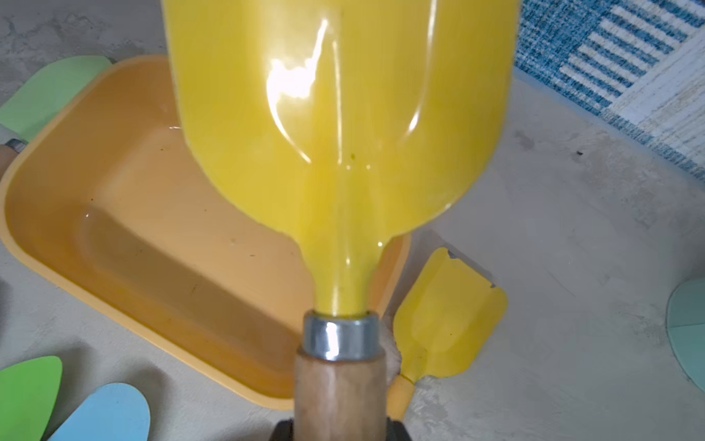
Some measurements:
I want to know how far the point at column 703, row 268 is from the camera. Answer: 370 millimeters
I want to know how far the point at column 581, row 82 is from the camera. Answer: 435 millimeters
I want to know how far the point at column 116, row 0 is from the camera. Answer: 359 millimeters
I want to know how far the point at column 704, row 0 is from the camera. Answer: 336 millimeters
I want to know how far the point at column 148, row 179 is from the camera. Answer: 299 millimeters
